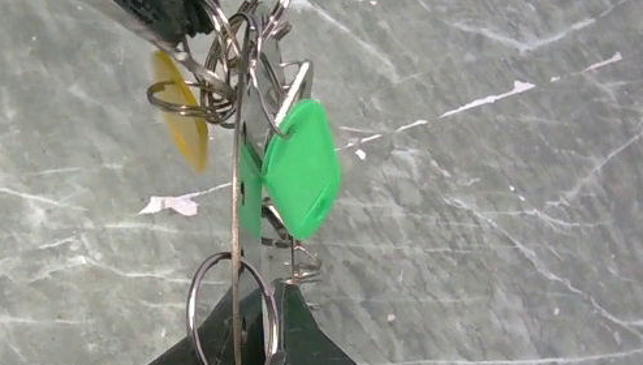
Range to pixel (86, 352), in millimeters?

about 286 mm

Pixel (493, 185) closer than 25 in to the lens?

yep

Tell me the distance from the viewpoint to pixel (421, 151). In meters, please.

about 0.41 m

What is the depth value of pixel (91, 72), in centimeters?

about 34 cm

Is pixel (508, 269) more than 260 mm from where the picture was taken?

yep

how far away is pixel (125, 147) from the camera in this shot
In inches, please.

about 13 in

